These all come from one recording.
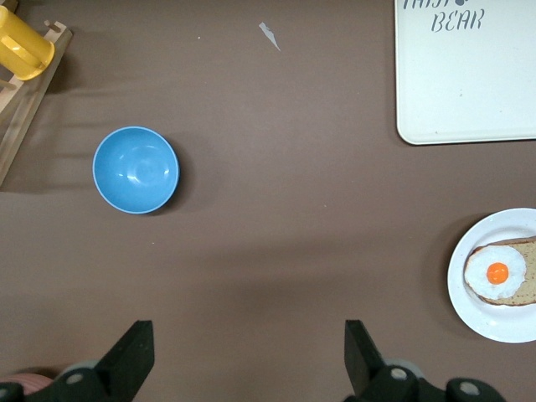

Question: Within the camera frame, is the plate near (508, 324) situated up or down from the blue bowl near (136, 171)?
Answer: down

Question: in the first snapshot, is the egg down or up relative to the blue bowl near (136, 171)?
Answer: down

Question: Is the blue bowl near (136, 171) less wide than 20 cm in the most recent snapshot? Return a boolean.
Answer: true

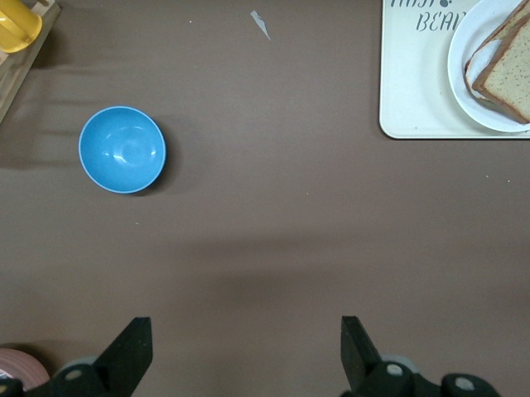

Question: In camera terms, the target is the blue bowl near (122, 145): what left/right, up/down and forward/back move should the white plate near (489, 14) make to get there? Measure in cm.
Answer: left 60.1 cm, down 20.8 cm and forward 1.9 cm

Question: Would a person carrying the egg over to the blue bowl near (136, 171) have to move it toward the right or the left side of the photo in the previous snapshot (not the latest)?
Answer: left

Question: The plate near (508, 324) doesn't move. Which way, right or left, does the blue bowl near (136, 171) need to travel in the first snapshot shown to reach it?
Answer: right

